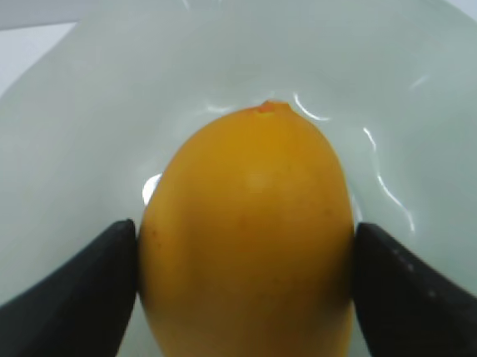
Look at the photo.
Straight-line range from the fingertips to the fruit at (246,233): 3 cm.
